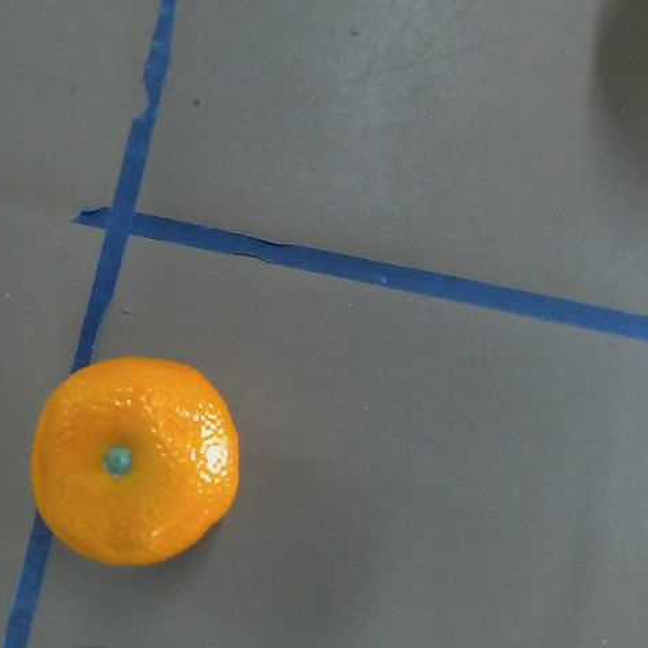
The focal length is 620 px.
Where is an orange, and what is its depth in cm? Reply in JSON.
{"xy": [134, 469], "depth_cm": 20.0}
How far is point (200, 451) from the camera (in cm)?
20.5
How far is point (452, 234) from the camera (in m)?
0.26
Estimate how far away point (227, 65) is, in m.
0.27
